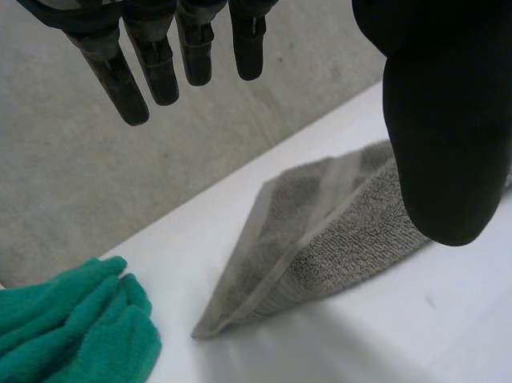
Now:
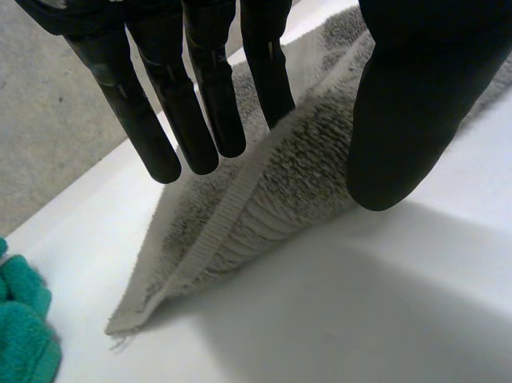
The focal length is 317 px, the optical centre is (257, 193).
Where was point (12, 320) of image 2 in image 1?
[137, 316]
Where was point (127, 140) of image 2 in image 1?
[208, 189]
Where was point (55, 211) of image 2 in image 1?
[147, 240]
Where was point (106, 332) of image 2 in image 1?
[191, 335]
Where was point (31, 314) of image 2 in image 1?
[146, 315]
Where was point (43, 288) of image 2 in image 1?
[147, 299]
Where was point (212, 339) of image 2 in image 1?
[253, 350]
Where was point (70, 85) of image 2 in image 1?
[174, 146]
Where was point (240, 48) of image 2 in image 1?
[307, 126]
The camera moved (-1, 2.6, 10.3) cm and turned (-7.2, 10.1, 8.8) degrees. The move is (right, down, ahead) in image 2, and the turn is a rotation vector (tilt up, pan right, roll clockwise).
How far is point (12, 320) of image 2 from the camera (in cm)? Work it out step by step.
Match in image 1: (137, 316)
Lens distortion: small
Corrected for the turn = (137, 316) rotated by (7.2, -10.1, -8.8) degrees = (94, 302)
Parallax in x = 94 - 12 = 82 px
Pixels from centre = 94 - 257 = -163 px
Depth = (focal length * move right - pixels from centre * move ahead) / parallax = (317 * (-1) - (-163) * 10.3) / 82 = (-317 - (-1678.9)) / 82 = 1361.9 / 82 = 16.6 cm
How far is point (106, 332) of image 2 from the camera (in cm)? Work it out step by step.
Match in image 1: (191, 335)
Lens distortion: small
Corrected for the turn = (191, 335) rotated by (7.2, -10.1, -8.8) degrees = (155, 307)
Parallax in x = 155 - 106 = 49 px
Pixels from centre = 155 - 257 = -102 px
Depth = (focal length * move right - pixels from centre * move ahead) / parallax = (317 * (-1) - (-102) * 10.3) / 49 = (-317 - (-1050.6)) / 49 = 733.6 / 49 = 15.0 cm
